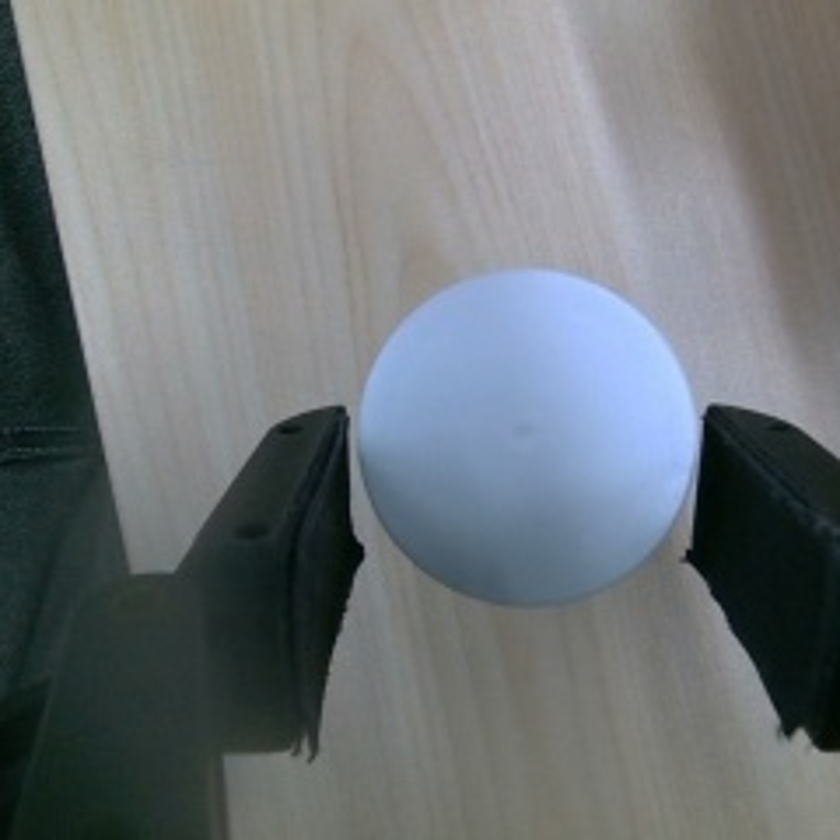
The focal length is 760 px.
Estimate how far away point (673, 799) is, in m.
0.141
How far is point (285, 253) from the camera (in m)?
0.152
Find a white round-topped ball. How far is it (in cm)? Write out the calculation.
Pixel: (526, 407)
Edge pixels: (358, 437), (694, 437)
Size in pixels = 694 - 358 = 336 px
True size ≈ 3.6 cm
Distance from the camera = focal length * true size / size in pixels = 760 * 3.6 / 336 = 8.1 cm
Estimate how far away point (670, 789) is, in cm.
14.1
